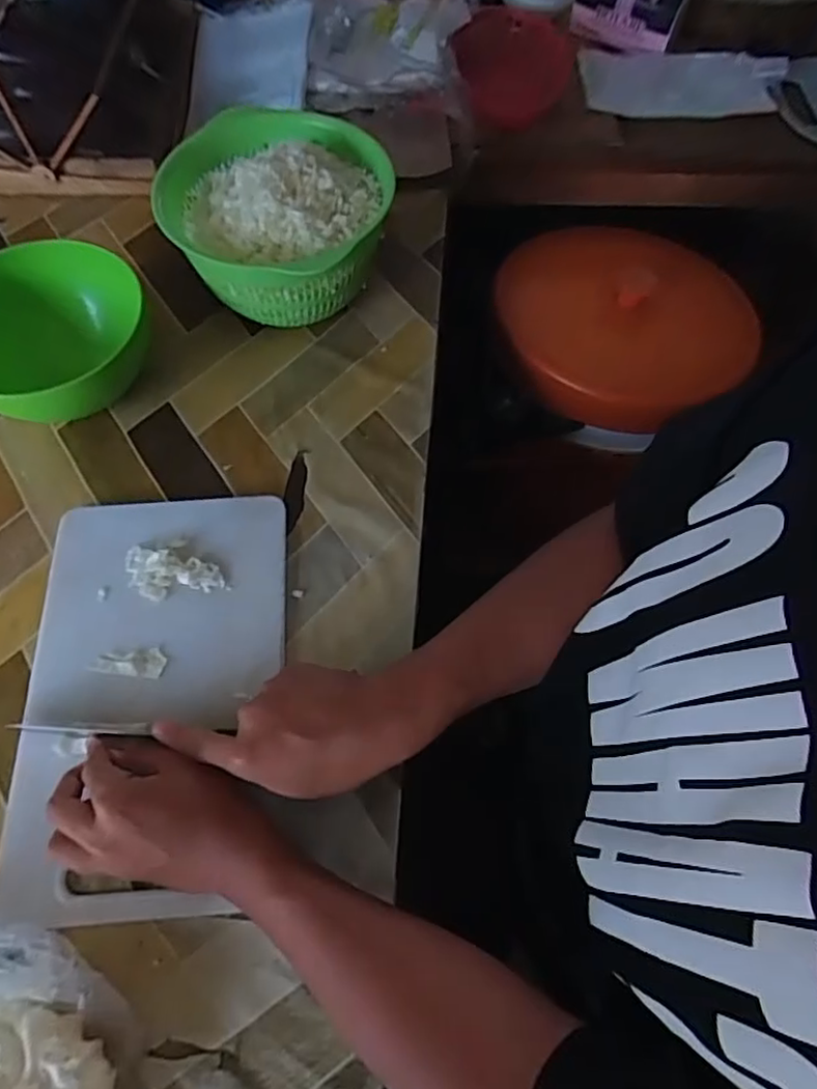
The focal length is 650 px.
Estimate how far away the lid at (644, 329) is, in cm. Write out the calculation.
Endpoints: (498, 319), (760, 321)
Physical span ≈ 32.8 cm
Span in pixels = √((760 − 498)² + (321 − 319)²) = 262 px
Distance from the camera = focal length × physical span / span in pixels = 650 × 32.8 / 262 = 81.4 cm
